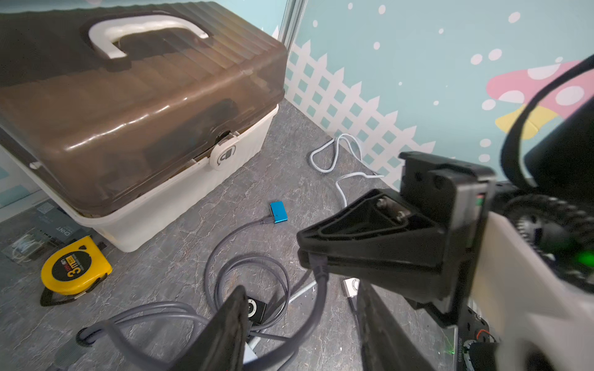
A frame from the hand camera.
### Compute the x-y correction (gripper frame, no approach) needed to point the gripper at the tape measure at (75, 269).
Left: 28.3 centimeters; down: 12.4 centimeters

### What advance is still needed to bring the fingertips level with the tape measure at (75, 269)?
12.3 centimeters

